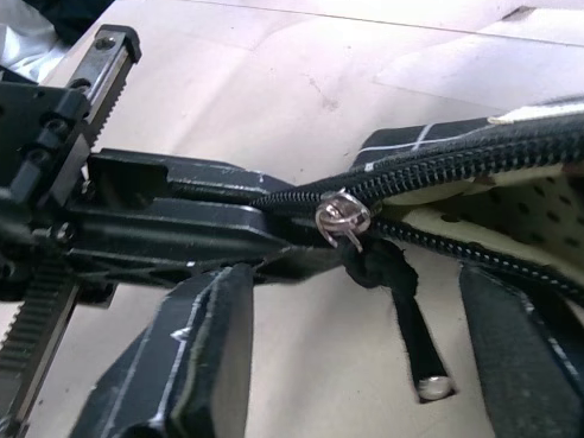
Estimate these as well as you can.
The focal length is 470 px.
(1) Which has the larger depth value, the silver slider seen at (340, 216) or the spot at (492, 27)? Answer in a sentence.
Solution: Comparing the silver slider seen at (340, 216) with the spot at (492, 27), the object at greater depth is the spot at (492, 27).
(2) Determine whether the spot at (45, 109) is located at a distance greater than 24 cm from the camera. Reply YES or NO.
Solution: NO
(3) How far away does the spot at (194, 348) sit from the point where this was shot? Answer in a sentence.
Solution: Relative to the camera, the spot at (194, 348) sits at a depth of 6 cm.
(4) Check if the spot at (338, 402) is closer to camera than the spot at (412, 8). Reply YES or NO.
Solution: YES
